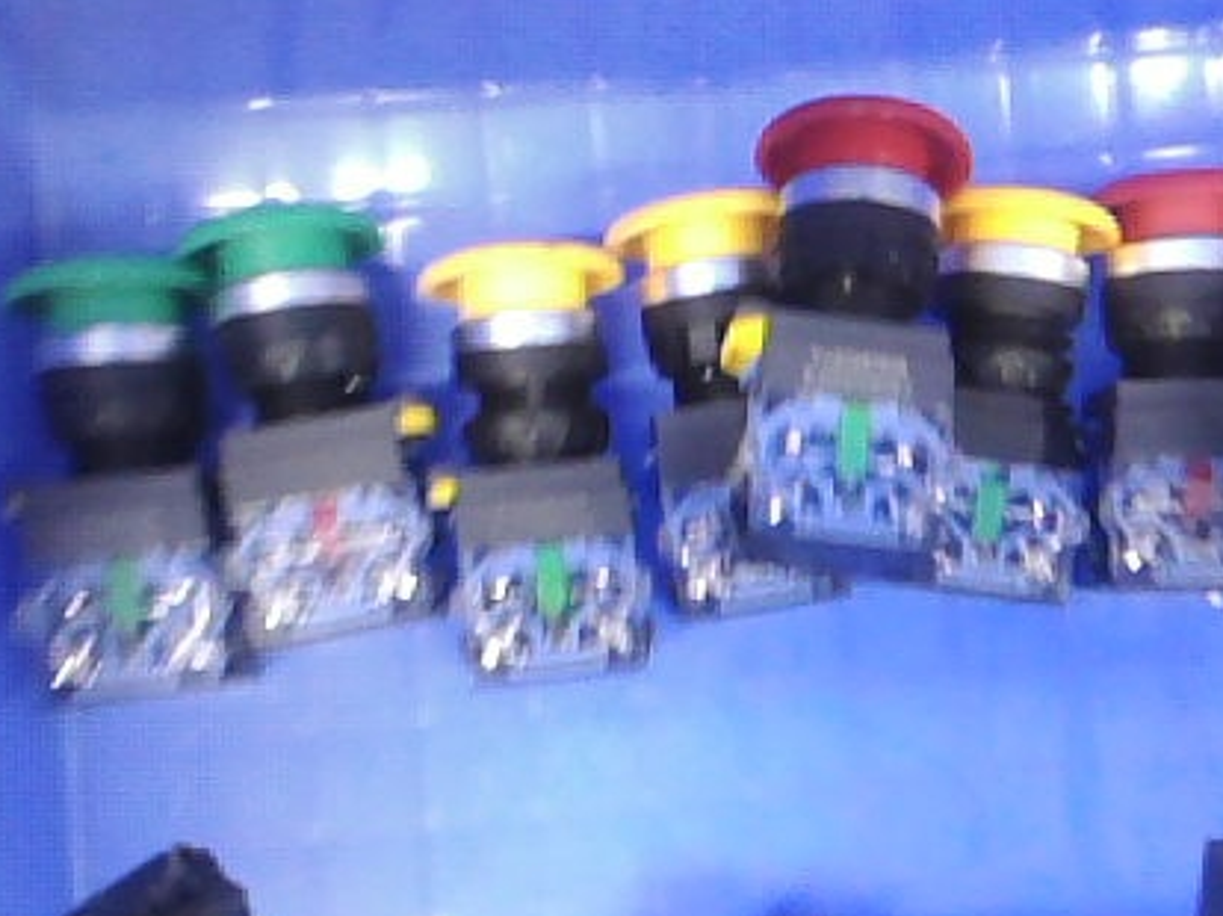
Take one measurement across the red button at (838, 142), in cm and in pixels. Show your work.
Physical span ≈ 3.6 cm
Edges: (761, 138), (970, 149)
Apparent span = √((970 - 761)² + (149 - 138)²) = 209 px
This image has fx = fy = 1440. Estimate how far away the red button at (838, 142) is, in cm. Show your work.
Depth = focal length · physical span / apparent span = 1440 · 3.6 / 209 = 24.8 cm
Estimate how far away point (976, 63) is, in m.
0.299
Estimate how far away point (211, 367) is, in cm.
27.5
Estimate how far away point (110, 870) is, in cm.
28.2
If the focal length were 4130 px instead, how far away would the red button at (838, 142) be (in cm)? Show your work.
Depth = focal length · physical span / apparent span = 4130 · 3.6 / 209 = 71.1 cm
